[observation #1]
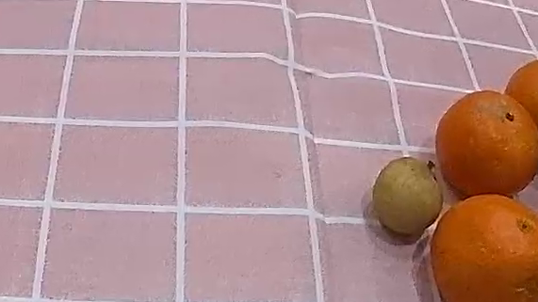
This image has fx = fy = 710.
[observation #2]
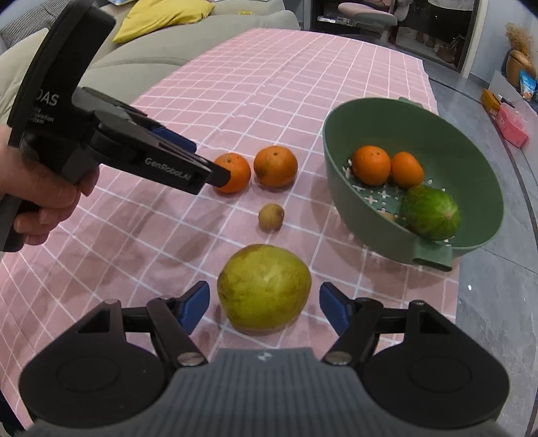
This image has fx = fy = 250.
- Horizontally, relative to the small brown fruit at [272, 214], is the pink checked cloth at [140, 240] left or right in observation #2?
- Left.
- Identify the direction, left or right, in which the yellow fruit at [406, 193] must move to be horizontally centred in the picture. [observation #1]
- Left.
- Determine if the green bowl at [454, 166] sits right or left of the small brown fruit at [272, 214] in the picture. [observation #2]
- Right.
